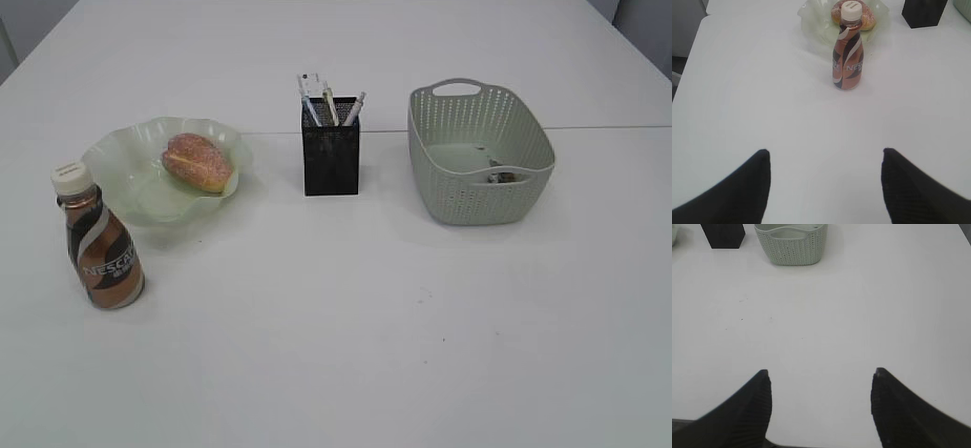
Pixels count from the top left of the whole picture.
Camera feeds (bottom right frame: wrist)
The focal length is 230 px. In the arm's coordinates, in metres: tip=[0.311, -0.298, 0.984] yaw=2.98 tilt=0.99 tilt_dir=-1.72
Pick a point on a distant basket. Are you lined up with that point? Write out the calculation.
Distant basket: pixel (791, 243)
Where the gripper would land if it went straight down: (822, 435)
Error right in the image ≈ -0.056 m
Error up in the image ≈ 0.357 m
Image right, in the arm's axes = (cos(yaw), sin(yaw)) = (cos(2.98), sin(2.98)) = (-0.987, 0.161)
Image up, in the arm's axes = (-sin(yaw), cos(yaw)) = (-0.161, -0.987)
Move = error right · image right + error up · image up = -0.056 · (-0.987, 0.161) + 0.357 · (-0.161, -0.987) = (-0.002, -0.361) m
Target = tip + move = (0.311, -0.298) + (-0.002, -0.361) = (0.309, -0.659) m
Length of the move = √((-0.002)² + (-0.361)²) = 0.361 m
Lined up (within 0.02 m)? 0.361 ≥ 0.02, so no
